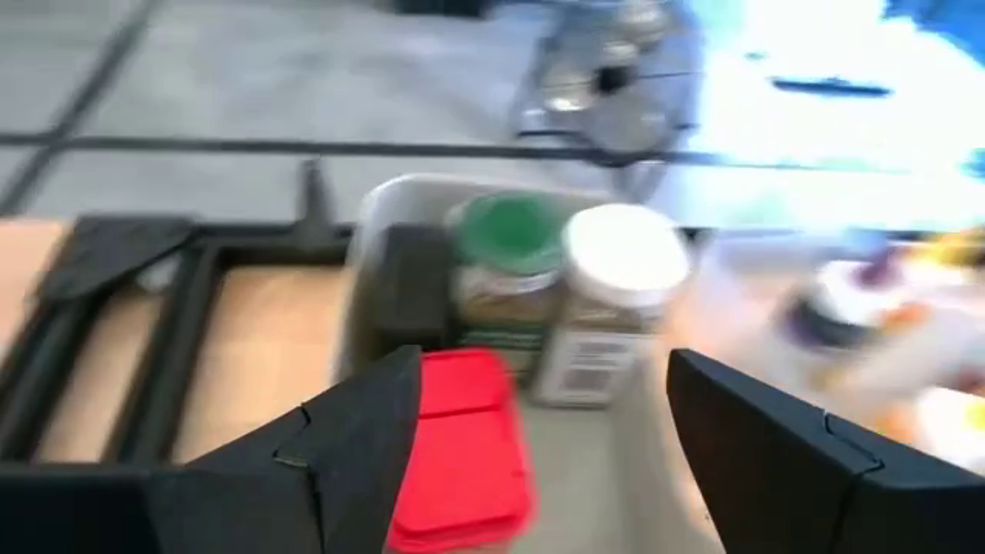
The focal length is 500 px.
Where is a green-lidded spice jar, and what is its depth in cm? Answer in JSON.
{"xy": [508, 225], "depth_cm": 19.9}
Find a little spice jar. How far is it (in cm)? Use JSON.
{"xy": [624, 240], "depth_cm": 19.7}
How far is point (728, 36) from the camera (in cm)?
267.4
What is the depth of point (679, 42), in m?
1.430
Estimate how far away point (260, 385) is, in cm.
25.0
